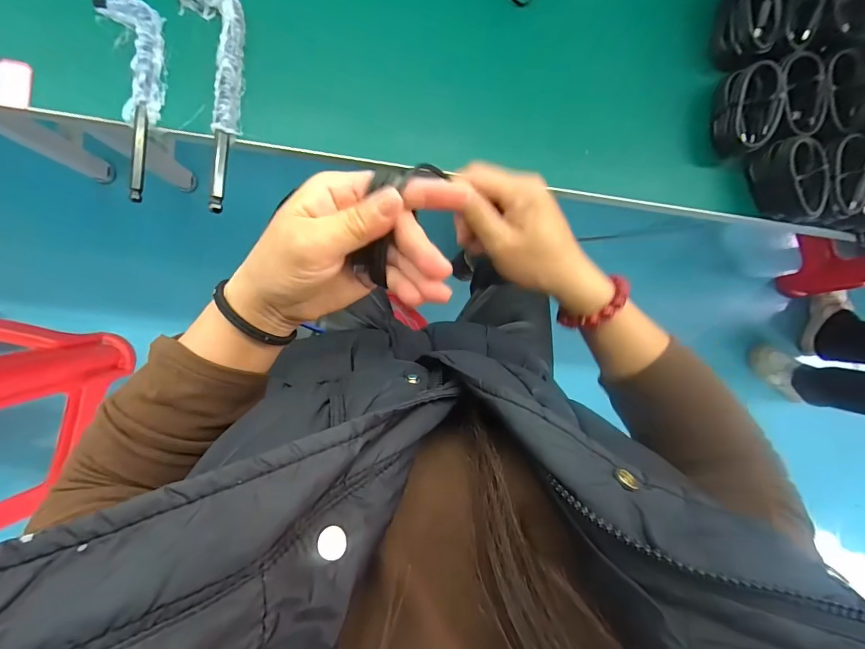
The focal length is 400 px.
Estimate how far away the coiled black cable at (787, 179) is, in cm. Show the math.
Edges: (795, 136), (795, 223)
Physical span ≈ 8.2 cm
Apparent span = 223 - 136 = 87 px
Depth = focal length · physical span / apparent span = 400 · 8.2 / 87 = 37.7 cm
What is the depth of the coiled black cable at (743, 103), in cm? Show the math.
Edges: (751, 64), (751, 152)
Physical span ≈ 8.0 cm
Apparent span = 152 - 64 = 88 px
Depth = focal length · physical span / apparent span = 400 · 8.0 / 88 = 36.4 cm
